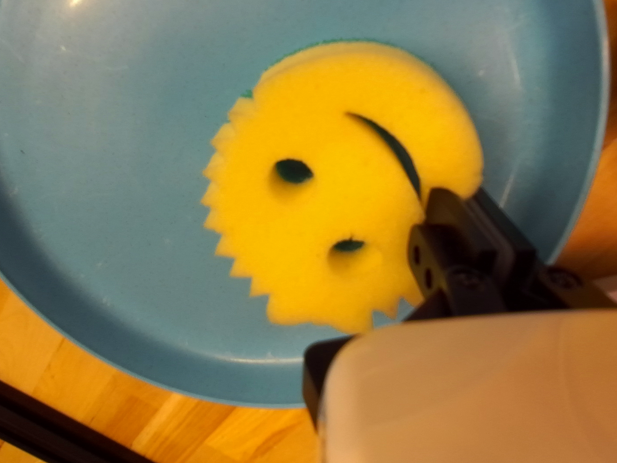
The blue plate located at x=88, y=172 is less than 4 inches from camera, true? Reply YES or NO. NO
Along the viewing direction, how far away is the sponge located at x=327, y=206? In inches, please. 6.3 inches
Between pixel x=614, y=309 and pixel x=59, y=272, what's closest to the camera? Pixel x=614, y=309
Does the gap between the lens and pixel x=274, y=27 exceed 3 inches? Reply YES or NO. YES
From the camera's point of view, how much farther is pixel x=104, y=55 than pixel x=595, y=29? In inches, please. 1.2 inches
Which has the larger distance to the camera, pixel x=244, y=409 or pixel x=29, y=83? Pixel x=244, y=409
